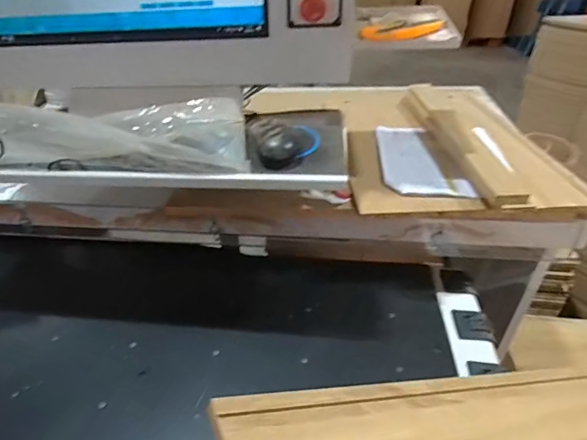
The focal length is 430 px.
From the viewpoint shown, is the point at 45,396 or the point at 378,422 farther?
the point at 45,396

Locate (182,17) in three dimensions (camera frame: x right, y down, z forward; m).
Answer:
(-0.170, -0.304, 0.662)

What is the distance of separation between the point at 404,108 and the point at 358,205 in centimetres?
47.9

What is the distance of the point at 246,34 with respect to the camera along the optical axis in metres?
0.679

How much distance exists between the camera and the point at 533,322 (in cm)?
116.0

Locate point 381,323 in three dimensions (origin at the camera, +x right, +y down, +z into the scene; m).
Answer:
(0.134, 0.162, 0.670)

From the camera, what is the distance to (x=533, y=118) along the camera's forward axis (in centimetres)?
185.4

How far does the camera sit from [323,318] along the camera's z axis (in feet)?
2.230

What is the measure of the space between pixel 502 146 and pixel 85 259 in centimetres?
82.3

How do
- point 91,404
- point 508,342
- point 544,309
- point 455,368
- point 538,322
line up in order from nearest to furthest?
point 91,404 → point 455,368 → point 508,342 → point 538,322 → point 544,309

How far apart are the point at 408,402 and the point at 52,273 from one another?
26.63 inches

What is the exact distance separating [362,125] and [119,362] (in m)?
0.739

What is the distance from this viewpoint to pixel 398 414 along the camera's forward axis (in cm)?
42.3

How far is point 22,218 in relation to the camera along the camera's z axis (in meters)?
0.753

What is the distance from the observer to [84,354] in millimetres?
581

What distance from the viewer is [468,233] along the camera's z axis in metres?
0.712

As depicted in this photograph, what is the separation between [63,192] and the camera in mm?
862

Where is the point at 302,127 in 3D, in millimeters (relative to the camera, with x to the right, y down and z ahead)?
(12, -138, 667)

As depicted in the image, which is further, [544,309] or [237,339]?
[544,309]

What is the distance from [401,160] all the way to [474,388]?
0.455 metres

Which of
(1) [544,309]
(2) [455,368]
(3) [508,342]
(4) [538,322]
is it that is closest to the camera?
(2) [455,368]

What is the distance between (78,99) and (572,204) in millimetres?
818

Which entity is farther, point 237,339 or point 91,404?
point 237,339
